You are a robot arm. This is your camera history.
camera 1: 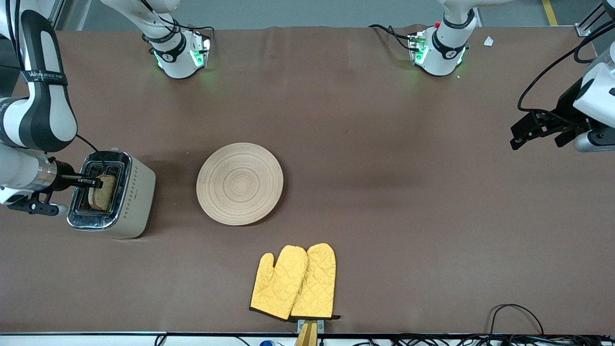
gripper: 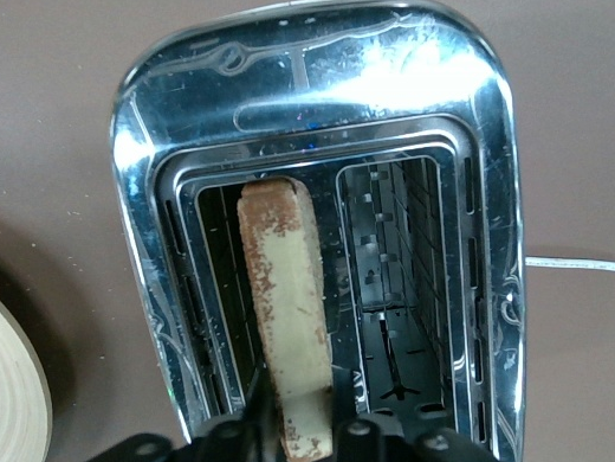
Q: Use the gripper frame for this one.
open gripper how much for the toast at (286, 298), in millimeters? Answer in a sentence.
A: I'd estimate 22 mm.
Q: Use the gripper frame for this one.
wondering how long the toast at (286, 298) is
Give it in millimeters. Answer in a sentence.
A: It's about 95 mm long.
